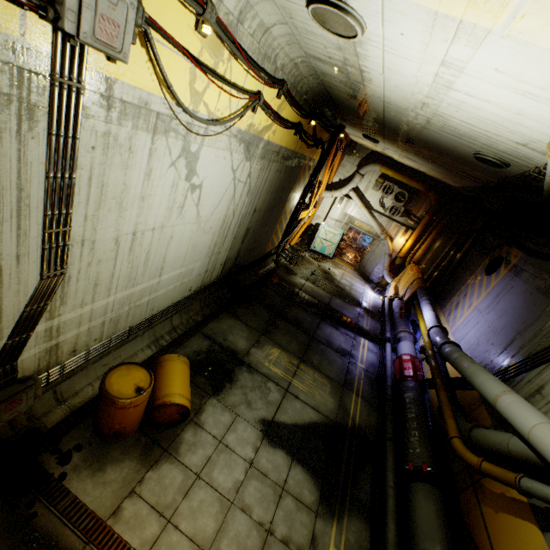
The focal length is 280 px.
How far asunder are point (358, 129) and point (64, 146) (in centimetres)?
1160

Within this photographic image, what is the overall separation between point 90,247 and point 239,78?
150 inches

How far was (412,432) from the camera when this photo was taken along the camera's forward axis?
714 cm

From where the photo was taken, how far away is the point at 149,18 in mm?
2902

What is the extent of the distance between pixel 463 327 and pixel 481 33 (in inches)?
386

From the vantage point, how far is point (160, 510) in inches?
171

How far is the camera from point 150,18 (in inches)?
115

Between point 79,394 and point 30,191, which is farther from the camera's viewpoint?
point 79,394

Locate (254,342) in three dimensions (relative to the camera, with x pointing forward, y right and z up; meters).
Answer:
(8.59, -0.63, -2.11)

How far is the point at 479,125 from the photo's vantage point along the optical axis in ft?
16.4

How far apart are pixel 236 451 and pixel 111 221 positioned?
491 centimetres

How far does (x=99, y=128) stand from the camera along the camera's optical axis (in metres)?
3.20

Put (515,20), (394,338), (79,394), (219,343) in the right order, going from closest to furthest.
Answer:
(515,20), (79,394), (219,343), (394,338)

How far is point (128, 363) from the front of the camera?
4930 mm

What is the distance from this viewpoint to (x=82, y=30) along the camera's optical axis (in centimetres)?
243

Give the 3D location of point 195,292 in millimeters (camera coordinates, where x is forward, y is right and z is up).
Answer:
(7930, -2292, -508)

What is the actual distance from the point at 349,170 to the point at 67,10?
17329mm

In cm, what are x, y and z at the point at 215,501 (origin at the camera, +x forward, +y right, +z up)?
(473, -103, -389)

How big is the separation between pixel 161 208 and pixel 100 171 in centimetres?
139

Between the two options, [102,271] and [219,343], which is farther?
[219,343]

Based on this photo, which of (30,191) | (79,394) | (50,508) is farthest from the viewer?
(79,394)

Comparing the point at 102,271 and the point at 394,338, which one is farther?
the point at 394,338

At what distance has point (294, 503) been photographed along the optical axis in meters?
5.21
